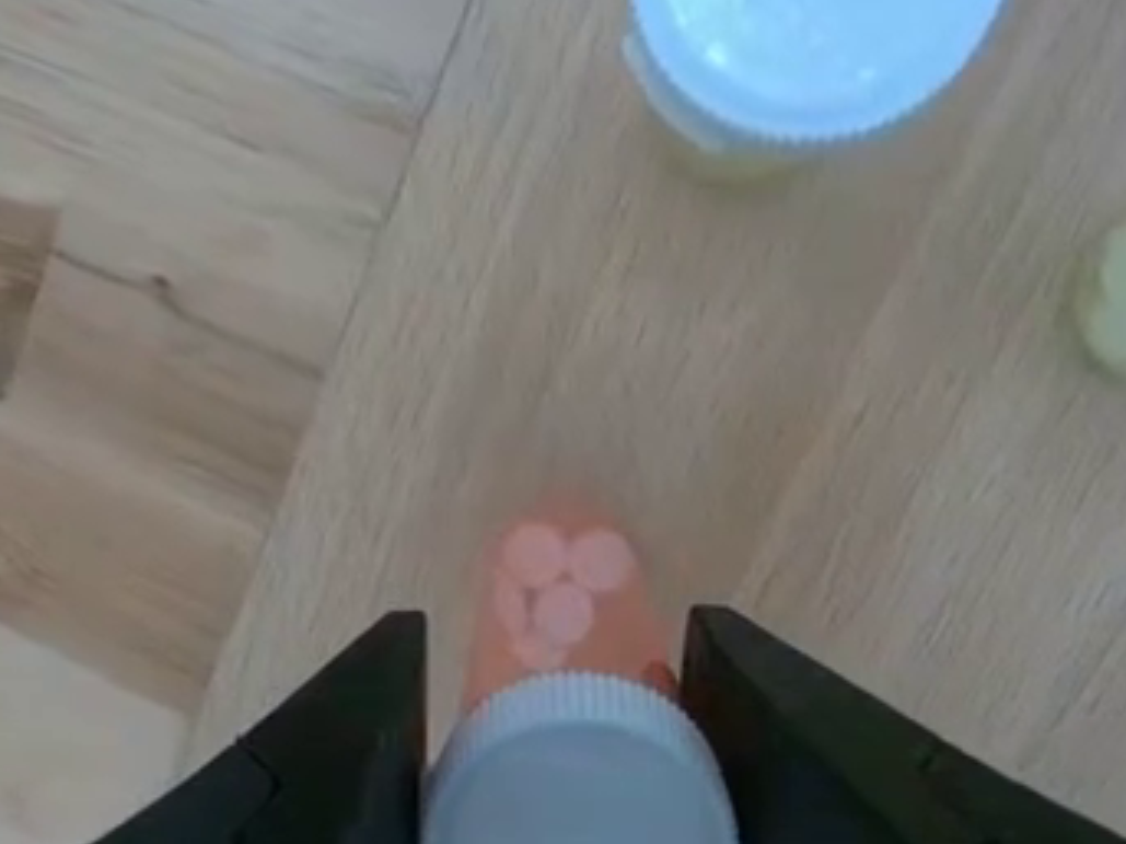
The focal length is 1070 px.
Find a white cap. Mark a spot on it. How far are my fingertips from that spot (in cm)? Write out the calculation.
Where the fingertips would meet: at (551, 655), depth ≈ 10.9 cm
White cap: at (579, 829), depth ≈ 8.3 cm
Ahead = object depth - fingertip depth = 8.3 - 10.9 = -2.6 cm
Right of the fingertips ≈ 0.0 cm
Down from the fingertips ≈ 0.9 cm
Distance = √(ahead² + right² + down²) = √((-2.6)² + 0.0² + 0.9²) = 2.8 cm
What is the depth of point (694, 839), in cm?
8.2
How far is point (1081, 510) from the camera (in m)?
0.13
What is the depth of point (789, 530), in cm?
14.0
